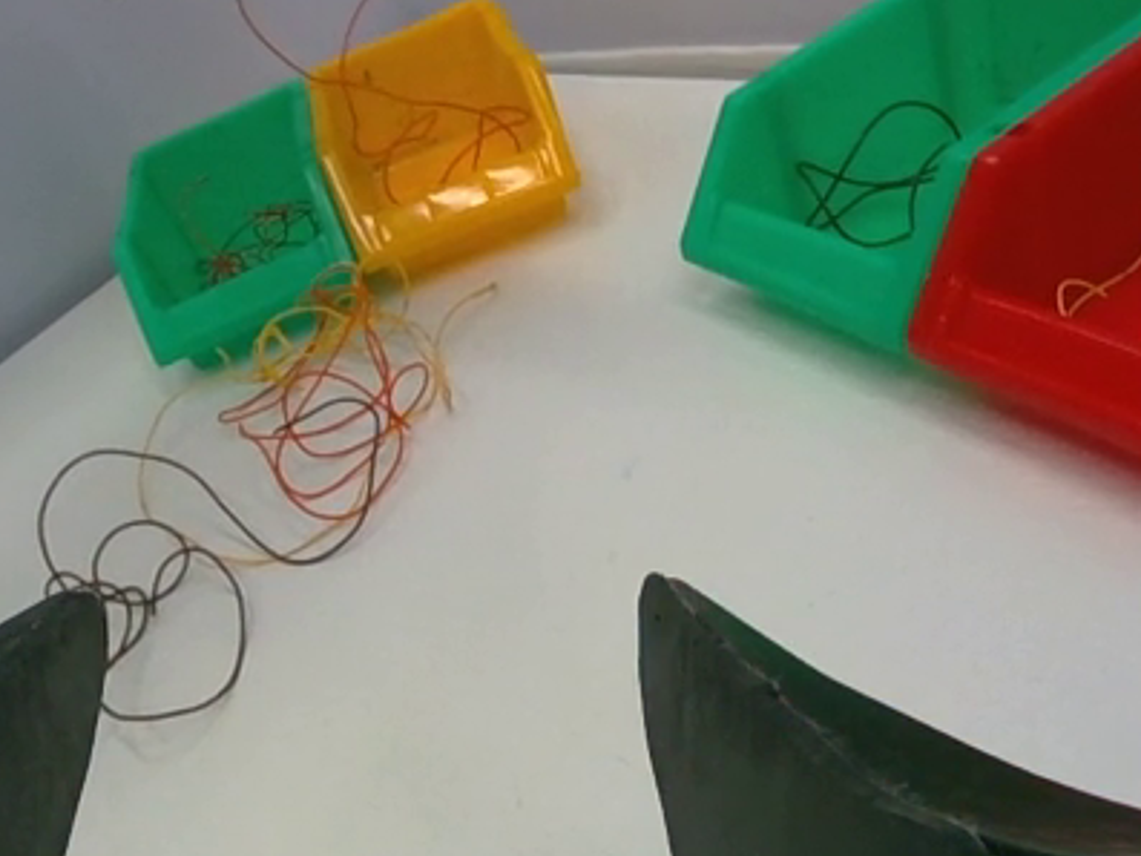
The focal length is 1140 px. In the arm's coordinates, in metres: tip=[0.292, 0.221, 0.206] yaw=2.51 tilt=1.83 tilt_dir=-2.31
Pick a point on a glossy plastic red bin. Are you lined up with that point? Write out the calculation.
Glossy plastic red bin: pixel (1064, 199)
Going straight down, the gripper lands: below the picture
Error right in the picture ≈ 0.194 m
Error up in the picture ≈ 0.248 m
Picture right, in the arm's axes = (cos(yaw), sin(yaw)) = (cos(2.51), sin(2.51)) = (-0.807, 0.590)
Picture up, in the arm's axes = (-sin(yaw), cos(yaw)) = (-0.590, -0.807)
Move = error right · picture right + error up · picture up = 0.194 · (-0.807, 0.590) + 0.248 · (-0.590, -0.807) = (-0.303, -0.086) m
New position = tip + move = (0.292, 0.221) + (-0.303, -0.086) = (-0.011, 0.135) m
Distance to move = √((-0.303)² + (-0.086)²) = 0.315 m
Lined up (within 0.02 m)? 0.315 ≥ 0.02, so no
